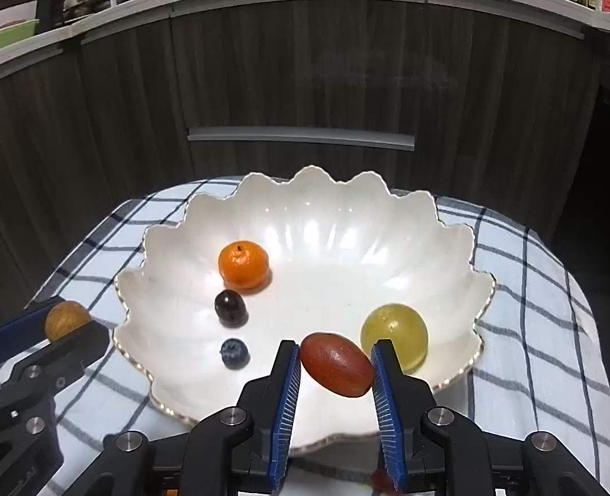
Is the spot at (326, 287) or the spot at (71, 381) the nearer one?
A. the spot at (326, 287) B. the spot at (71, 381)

B.

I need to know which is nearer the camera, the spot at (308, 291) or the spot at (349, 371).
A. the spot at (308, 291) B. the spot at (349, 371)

B.

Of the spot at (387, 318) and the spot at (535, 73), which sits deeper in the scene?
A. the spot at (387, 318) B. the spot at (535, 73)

B.

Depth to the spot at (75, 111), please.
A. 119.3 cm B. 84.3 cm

B.

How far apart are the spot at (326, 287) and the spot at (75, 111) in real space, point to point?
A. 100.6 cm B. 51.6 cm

A.

